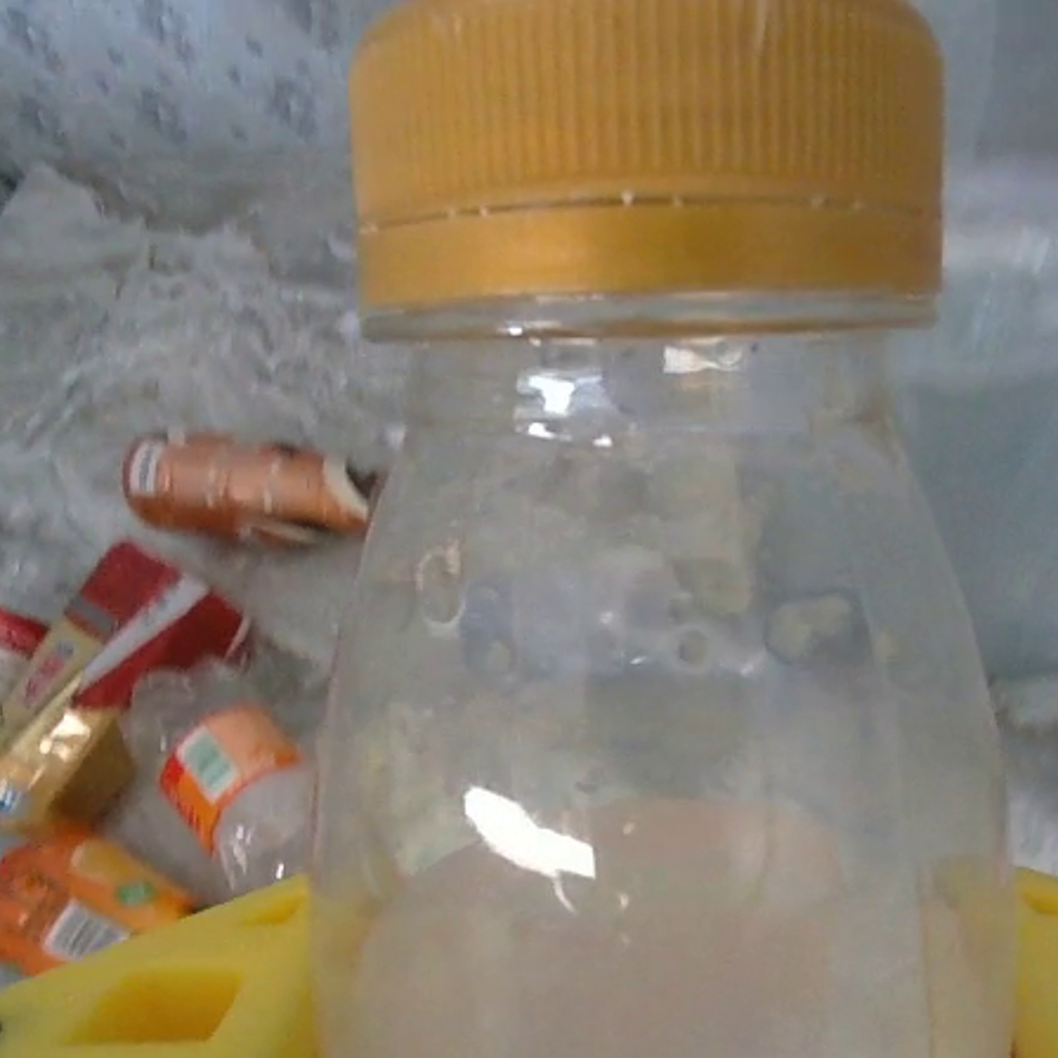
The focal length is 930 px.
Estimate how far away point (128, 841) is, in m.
0.450
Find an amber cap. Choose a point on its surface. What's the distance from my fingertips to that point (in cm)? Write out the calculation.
Where the fingertips would meet: at (663, 914), depth ≈ 9.3 cm
Amber cap: at (551, 145), depth ≈ 5.0 cm
Forward = object depth − fingertip depth = 5.0 − 9.3 = -4.3 cm
Right of the fingertips ≈ -0.7 cm
Down from the fingertips ≈ -5.8 cm
Distance = √(forward² + right² + down²) = √((-4.3)² + (-0.7)² + (-5.8)²) = 7.3 cm
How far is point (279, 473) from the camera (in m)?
0.473
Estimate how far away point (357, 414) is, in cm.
54.9
